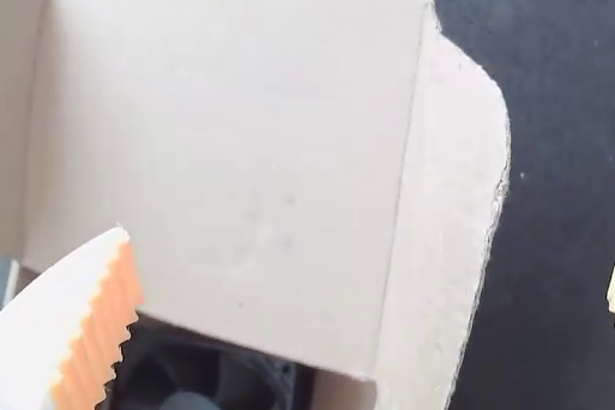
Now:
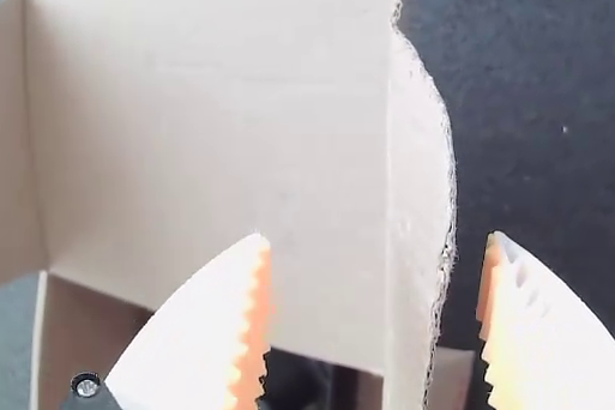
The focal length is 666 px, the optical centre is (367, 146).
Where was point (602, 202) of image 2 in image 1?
[555, 241]
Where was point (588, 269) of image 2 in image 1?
[539, 301]
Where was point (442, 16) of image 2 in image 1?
hidden
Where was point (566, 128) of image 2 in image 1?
[524, 173]
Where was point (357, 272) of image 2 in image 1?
[353, 274]
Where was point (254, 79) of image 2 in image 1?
[271, 91]
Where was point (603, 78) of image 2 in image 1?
[561, 130]
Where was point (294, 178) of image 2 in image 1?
[300, 184]
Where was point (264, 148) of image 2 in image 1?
[273, 155]
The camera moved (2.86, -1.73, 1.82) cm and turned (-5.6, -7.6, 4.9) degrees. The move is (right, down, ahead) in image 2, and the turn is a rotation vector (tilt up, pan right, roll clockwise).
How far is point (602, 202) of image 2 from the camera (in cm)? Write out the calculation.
In image 1: (555, 241)
Lens distortion: too large to triangulate
Depth ≈ 26.9 cm
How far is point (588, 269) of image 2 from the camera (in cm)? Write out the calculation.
In image 1: (539, 301)
Lens distortion: too large to triangulate
Depth ≈ 26.4 cm
